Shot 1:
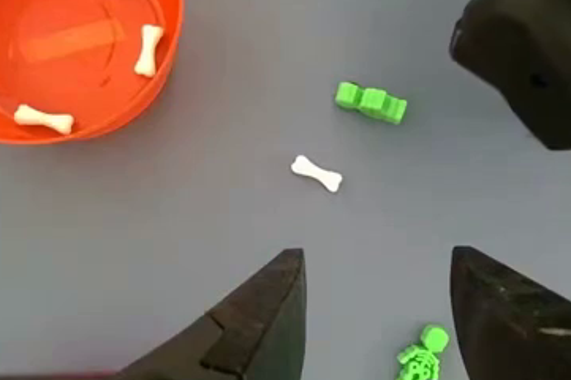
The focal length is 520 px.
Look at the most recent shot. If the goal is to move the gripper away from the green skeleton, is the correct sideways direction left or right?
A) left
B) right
A

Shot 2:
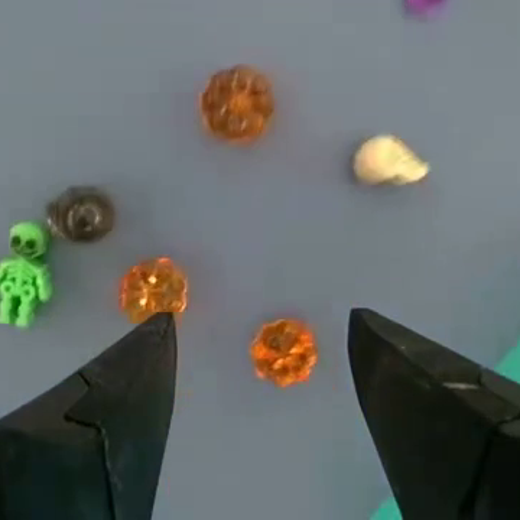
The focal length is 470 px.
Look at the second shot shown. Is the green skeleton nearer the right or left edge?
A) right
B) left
B

